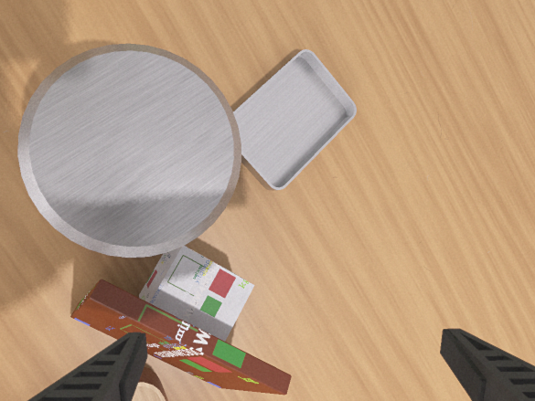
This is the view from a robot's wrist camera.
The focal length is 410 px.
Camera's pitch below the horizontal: 70 deg
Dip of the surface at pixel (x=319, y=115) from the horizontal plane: 0 deg
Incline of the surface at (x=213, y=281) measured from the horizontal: 0 deg
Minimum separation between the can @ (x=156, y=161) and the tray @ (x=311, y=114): 21 mm
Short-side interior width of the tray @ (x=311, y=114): 53 mm
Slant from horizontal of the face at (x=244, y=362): 22 deg
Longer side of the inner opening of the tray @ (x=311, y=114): 80 mm
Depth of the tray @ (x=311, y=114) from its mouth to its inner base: 11 mm
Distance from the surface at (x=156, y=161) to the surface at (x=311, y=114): 162 mm
